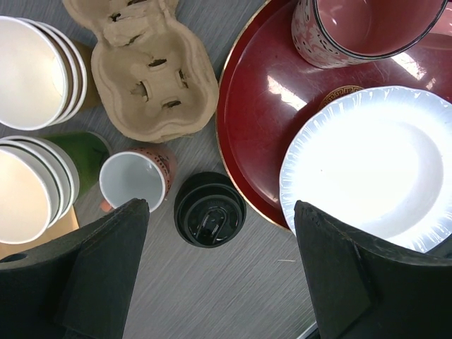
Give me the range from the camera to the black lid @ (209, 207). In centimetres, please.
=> About 32.0 cm.
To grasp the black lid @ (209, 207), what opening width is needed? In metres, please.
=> About 0.085 m.
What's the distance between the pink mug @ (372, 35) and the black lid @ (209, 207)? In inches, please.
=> About 9.8 in.
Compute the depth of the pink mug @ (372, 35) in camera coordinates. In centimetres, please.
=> About 27.8 cm.
